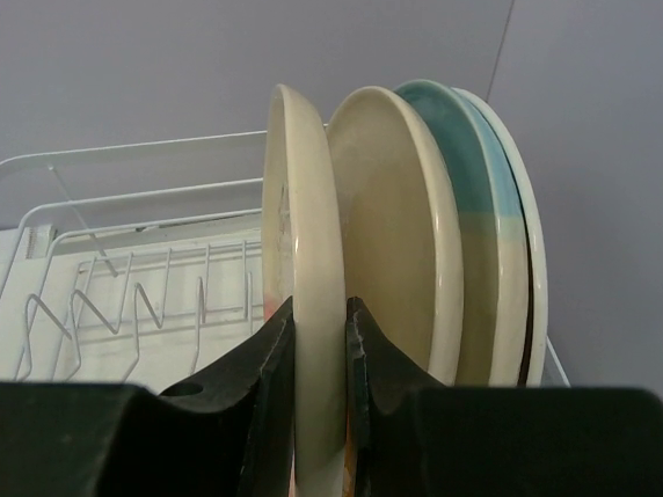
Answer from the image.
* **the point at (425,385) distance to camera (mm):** 79
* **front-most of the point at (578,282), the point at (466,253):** point at (466,253)
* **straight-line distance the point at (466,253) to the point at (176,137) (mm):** 303
